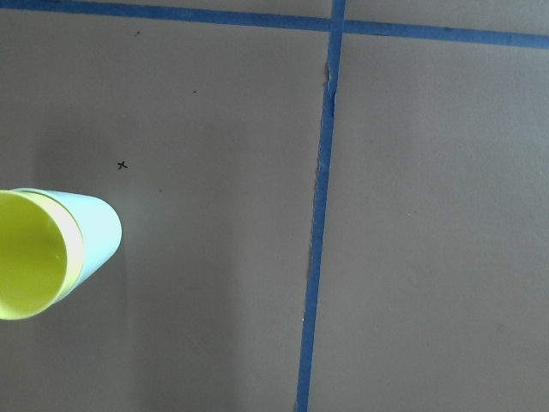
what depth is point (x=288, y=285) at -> 33.3 centimetres
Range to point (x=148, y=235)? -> 33.2 centimetres
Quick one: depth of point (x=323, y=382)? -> 33.9 centimetres
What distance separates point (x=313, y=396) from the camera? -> 34.0 centimetres
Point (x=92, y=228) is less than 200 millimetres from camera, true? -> no
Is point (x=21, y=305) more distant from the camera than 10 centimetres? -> yes
